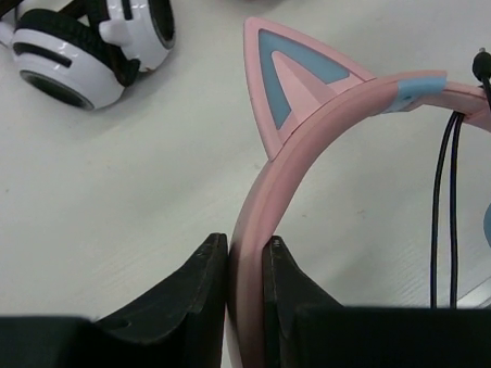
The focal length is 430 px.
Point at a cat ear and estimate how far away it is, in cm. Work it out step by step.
Location: (296, 74)
Endpoints: (246, 23), (316, 110)
Apparent size = √((316 - 246)² + (110 - 23)²) = 112 px
True size ≈ 3.8 cm
Depth = focal length · true size / apparent size = 430 · 3.8 / 112 = 14.6 cm
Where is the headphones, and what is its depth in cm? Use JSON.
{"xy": [78, 63], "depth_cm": 34.0}
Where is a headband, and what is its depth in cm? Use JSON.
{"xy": [310, 93], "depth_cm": 14.7}
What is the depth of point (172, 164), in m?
0.41
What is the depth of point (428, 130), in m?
0.42
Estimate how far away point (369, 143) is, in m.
0.41
